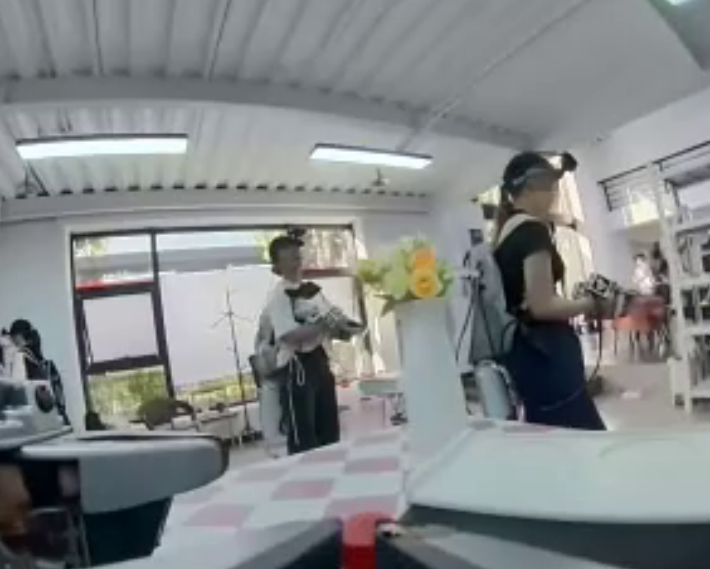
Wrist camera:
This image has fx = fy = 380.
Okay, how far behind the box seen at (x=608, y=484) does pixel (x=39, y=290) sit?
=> Around 3.12 meters.
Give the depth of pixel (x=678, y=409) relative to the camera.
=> Around 2.42 meters.
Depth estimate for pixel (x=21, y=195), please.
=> Around 3.23 meters.
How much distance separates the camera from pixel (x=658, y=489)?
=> Around 0.17 meters.
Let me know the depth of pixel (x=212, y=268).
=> Around 4.26 meters.
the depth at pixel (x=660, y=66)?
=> Around 2.54 meters.
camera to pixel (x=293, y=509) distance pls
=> Around 0.41 meters.
